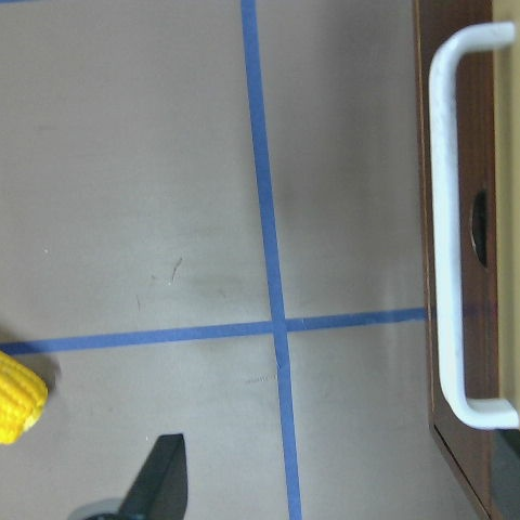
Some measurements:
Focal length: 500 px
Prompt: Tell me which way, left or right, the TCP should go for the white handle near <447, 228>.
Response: Right, no doubt.

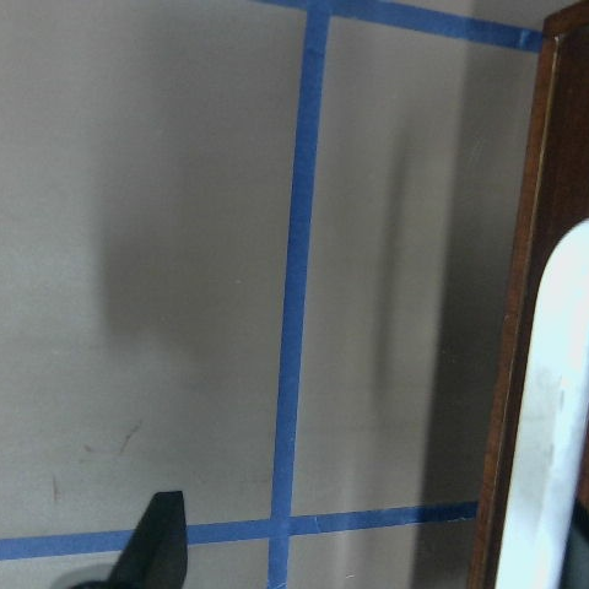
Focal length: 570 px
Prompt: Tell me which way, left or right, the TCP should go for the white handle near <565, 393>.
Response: Right, no doubt.

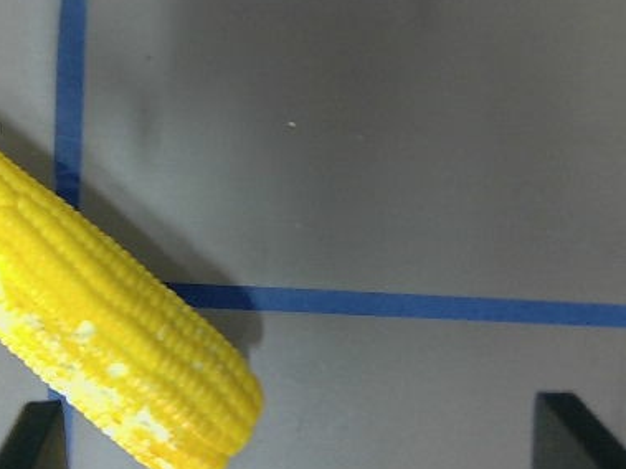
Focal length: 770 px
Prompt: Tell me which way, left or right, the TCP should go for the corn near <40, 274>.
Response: Left, no doubt.

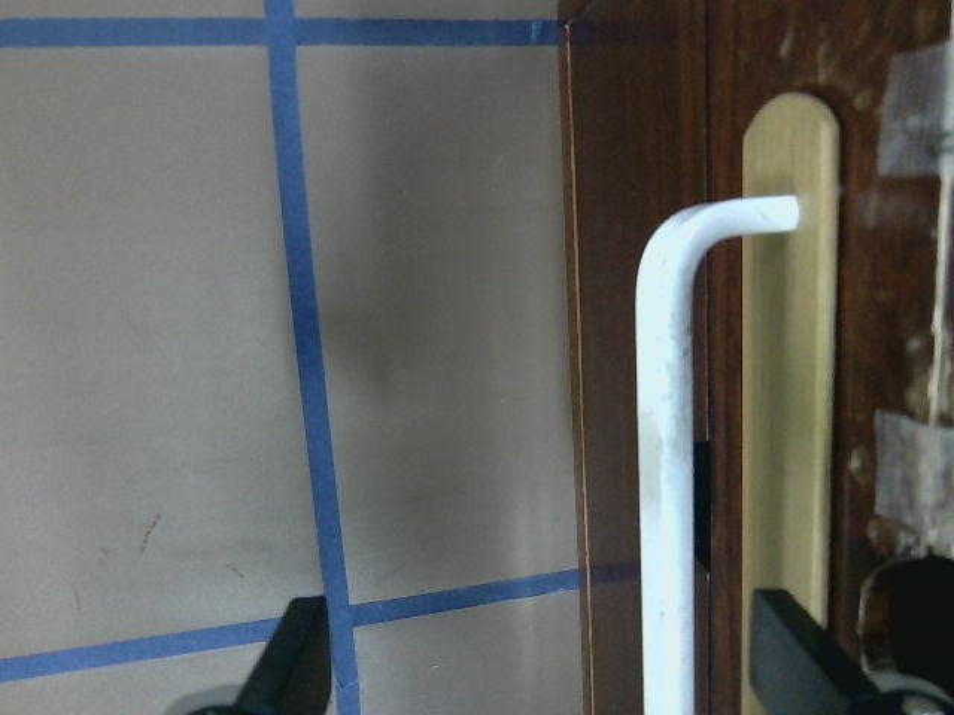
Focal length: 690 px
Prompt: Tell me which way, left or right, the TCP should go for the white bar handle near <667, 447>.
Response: Right, no doubt.

